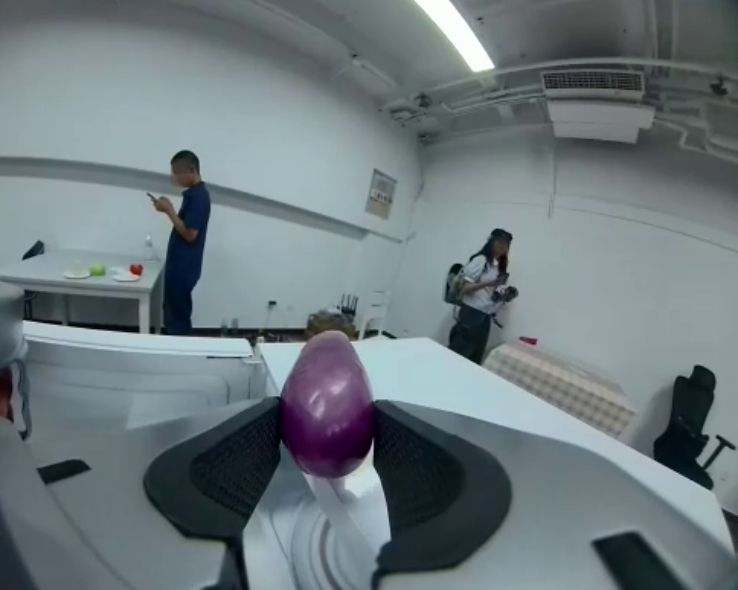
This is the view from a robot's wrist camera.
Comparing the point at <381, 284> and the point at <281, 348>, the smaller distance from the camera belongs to the point at <281, 348>.
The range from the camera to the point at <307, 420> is 9 centimeters.
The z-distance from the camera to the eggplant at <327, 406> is 9 centimeters.
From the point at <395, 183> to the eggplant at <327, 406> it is 346 centimeters.
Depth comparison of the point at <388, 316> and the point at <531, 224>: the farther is the point at <388, 316>.
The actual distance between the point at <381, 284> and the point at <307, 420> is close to 351 centimeters.
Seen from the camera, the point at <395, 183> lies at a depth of 312 centimeters.
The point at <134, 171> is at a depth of 116 centimeters.
